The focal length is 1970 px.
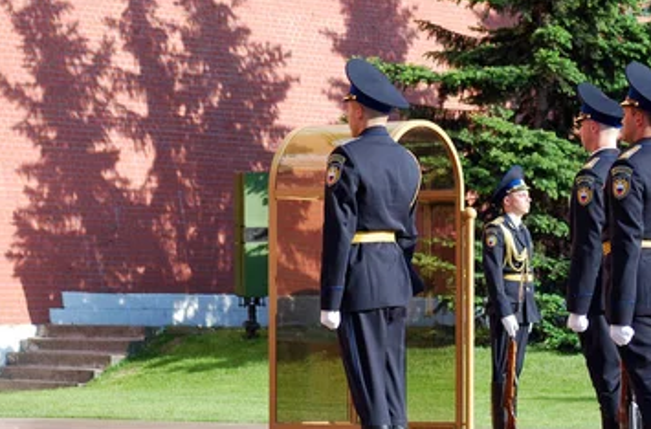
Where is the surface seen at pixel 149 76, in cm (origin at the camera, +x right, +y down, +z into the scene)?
(-245, -193, 2761)

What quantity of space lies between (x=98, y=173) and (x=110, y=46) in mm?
1756

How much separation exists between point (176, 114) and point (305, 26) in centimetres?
268

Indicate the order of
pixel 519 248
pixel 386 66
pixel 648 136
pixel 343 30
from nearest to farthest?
pixel 648 136 → pixel 519 248 → pixel 386 66 → pixel 343 30

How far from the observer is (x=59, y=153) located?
26.4 m

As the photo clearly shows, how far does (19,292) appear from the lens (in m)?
25.8

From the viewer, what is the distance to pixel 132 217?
89.6 feet

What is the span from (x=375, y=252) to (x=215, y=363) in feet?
54.8

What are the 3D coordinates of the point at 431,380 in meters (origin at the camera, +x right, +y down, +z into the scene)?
(0.76, 1.19, 14.11)

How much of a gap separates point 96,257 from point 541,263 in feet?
20.8

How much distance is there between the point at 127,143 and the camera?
27311 mm

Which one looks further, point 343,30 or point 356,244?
point 343,30

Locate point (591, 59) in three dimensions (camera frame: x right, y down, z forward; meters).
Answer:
(3.36, -1.96, 24.89)

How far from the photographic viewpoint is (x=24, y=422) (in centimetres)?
1722

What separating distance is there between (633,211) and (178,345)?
18.2 metres

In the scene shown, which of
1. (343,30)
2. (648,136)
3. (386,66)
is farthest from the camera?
(343,30)

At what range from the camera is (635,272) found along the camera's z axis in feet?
25.9

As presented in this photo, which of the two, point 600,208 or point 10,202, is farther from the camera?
point 10,202

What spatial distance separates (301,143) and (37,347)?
498 inches

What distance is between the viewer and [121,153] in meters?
27.2

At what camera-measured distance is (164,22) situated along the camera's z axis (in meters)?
27.8

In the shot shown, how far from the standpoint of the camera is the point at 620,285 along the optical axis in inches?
310

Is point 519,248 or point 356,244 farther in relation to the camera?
point 519,248
